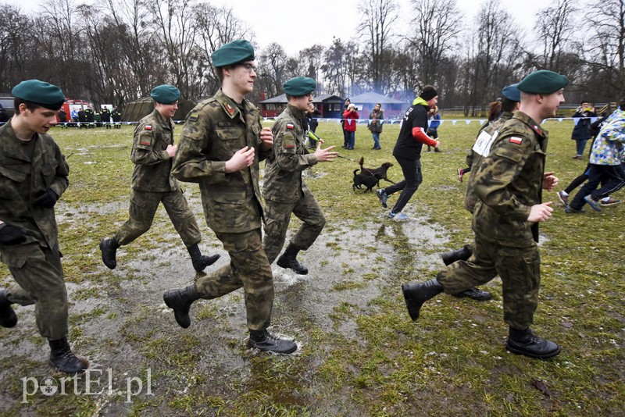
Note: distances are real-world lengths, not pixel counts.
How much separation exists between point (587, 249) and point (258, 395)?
4913mm

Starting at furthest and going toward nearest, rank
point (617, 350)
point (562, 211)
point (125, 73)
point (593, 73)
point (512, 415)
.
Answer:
point (125, 73)
point (593, 73)
point (562, 211)
point (617, 350)
point (512, 415)

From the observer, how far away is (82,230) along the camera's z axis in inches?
236

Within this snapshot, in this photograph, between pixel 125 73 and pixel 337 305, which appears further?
pixel 125 73

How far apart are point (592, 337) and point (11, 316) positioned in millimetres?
5169

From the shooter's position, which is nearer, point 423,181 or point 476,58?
point 423,181

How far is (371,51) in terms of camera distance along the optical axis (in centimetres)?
5212

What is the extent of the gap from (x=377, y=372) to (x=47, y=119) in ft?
10.1

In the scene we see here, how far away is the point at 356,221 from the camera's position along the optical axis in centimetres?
651

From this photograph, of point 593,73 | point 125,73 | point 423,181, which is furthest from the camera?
point 125,73

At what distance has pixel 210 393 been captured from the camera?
8.43ft

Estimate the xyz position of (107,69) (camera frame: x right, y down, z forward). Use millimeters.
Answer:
(-28411, -19320, 49219)

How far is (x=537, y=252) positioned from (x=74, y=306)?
4393 mm

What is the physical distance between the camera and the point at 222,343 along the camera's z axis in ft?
10.2

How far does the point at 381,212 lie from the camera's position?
23.2 feet

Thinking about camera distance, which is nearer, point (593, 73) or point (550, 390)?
point (550, 390)

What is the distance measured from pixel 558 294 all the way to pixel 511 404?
1.94m

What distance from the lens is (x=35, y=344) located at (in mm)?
3117

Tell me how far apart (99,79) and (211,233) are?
5746 centimetres

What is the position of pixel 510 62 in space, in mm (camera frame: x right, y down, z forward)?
(28291, -20814, 50750)

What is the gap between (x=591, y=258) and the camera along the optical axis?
4.65 meters

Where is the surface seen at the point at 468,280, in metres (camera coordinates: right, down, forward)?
(1.31, 0.61, 2.99)

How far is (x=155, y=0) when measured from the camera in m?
47.6
